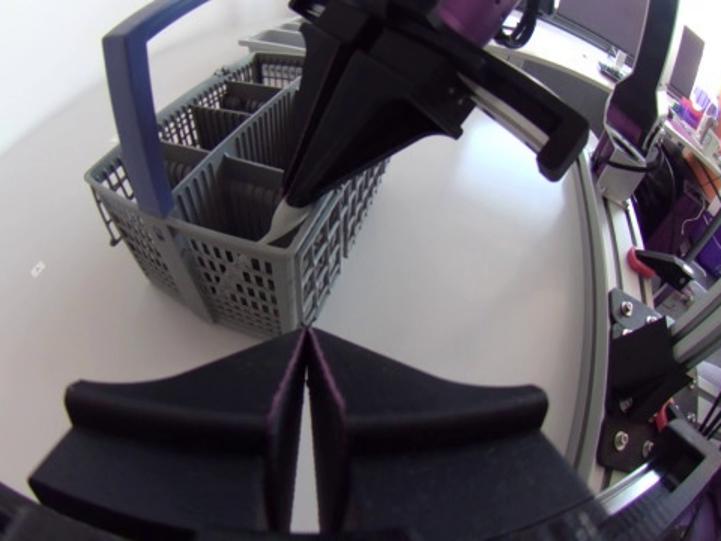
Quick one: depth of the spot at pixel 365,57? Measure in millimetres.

105 mm

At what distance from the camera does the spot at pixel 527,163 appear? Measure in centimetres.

42.3 cm

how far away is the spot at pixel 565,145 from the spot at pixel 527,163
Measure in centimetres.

39.9 cm

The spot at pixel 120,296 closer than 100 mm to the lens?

no

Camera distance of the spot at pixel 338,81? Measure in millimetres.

124 mm

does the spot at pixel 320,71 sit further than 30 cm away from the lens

no

